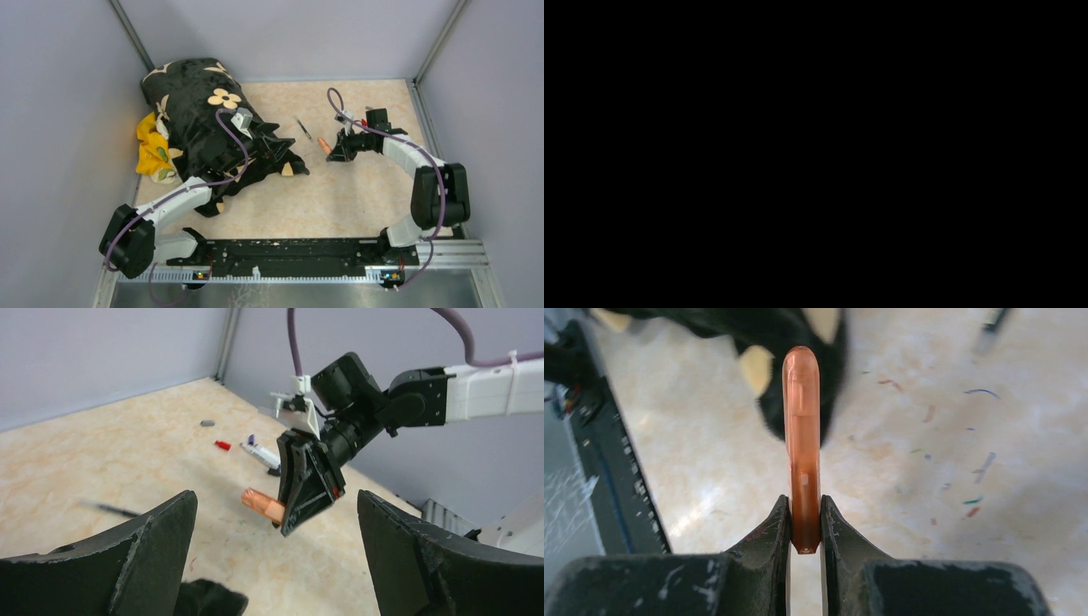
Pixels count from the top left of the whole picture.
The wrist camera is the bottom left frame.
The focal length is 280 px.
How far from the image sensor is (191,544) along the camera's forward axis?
0.419 metres

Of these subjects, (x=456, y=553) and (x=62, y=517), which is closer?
(x=456, y=553)

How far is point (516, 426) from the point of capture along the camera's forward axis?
0.592 m

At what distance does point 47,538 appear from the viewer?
0.355 metres

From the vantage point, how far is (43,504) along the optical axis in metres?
0.386

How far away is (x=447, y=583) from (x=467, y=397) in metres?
0.316

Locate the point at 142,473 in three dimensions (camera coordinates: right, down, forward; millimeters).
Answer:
(-235, 21, 486)

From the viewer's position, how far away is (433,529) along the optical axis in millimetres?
92

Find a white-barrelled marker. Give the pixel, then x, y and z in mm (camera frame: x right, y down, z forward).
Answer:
(264, 455), at (-27, -17, 637)

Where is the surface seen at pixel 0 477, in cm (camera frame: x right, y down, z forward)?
(-39.7, 2.3, 39.4)

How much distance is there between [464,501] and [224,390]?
0.720m

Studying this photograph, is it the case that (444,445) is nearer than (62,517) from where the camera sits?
No

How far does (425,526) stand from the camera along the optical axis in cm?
9.5

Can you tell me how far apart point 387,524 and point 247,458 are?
0.519m

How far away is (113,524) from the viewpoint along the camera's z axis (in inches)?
15.70

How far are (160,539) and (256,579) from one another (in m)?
0.342

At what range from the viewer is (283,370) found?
804mm

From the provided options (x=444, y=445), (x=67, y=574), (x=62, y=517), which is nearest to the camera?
(x=67, y=574)
